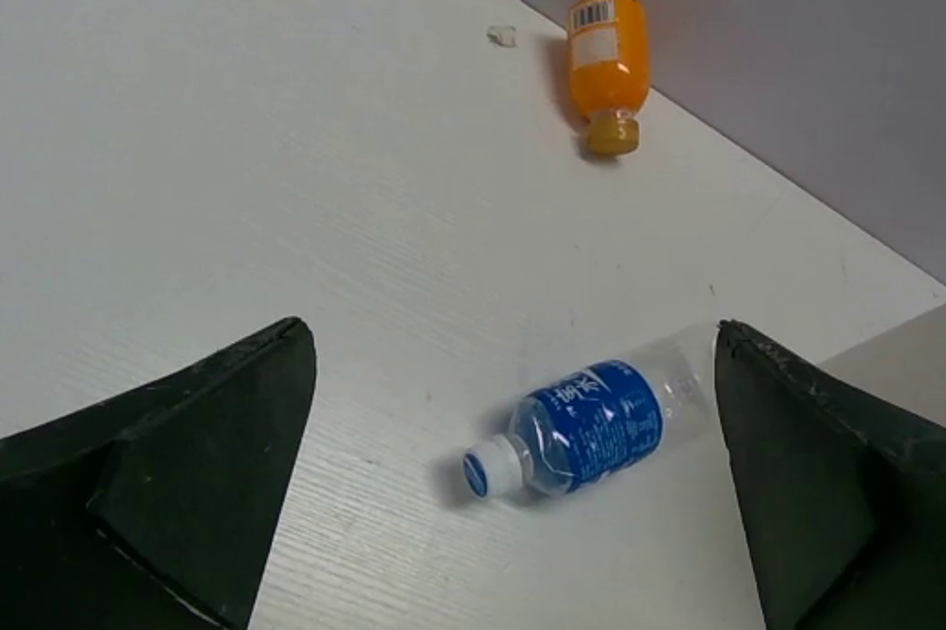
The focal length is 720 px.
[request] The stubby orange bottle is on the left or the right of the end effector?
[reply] right
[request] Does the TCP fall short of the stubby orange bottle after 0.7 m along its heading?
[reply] nope
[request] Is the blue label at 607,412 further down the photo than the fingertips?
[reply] yep
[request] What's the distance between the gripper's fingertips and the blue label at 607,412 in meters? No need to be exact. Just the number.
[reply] 0.27
